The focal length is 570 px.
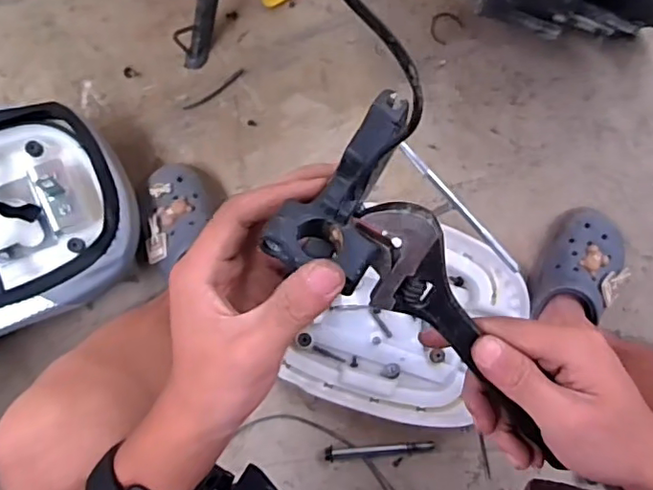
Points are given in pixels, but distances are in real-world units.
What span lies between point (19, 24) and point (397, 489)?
844 millimetres

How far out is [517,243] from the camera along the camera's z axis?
810 mm

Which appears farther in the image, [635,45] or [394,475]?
[635,45]

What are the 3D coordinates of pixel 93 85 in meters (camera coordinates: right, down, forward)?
(-0.331, -0.225, 0.879)

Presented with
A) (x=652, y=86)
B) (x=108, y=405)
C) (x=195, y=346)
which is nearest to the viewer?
(x=195, y=346)

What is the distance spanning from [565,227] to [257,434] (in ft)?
1.641

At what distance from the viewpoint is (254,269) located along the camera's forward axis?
317 mm

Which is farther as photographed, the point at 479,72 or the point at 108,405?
the point at 479,72

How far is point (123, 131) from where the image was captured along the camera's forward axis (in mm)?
861

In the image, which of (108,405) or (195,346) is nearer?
(195,346)

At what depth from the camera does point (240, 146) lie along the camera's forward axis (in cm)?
84.3

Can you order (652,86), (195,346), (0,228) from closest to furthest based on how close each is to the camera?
(195,346) → (0,228) → (652,86)

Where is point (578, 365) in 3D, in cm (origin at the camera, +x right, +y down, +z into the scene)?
(12.9, 6.1, 27.8)

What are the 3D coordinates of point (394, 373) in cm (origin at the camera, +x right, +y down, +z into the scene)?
(9.2, 17.2, 74.4)

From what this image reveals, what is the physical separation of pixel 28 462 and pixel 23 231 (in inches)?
18.76

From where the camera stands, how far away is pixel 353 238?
0.882ft

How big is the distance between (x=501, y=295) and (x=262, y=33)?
509mm

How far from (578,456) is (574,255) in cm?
51.3

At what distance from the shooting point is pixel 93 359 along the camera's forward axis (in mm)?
427

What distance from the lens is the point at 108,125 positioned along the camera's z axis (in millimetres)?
863

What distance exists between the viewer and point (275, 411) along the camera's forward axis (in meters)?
0.757

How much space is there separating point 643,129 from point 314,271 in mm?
760

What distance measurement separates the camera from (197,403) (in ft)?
0.912
